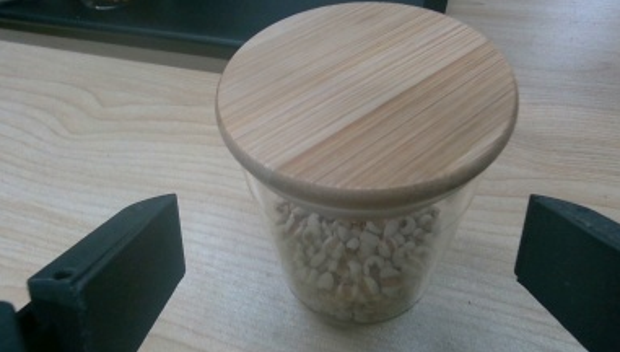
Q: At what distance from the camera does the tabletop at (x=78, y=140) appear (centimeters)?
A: Maybe 19.7 centimeters.
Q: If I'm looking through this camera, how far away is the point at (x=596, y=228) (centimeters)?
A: Depth: 7.1 centimeters.
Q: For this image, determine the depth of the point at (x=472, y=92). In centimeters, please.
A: Depth: 7.3 centimeters.
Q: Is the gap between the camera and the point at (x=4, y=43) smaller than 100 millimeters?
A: no
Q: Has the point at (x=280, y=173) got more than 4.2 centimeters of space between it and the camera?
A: yes
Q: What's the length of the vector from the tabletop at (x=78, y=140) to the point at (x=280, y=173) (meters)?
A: 0.182 meters or so.
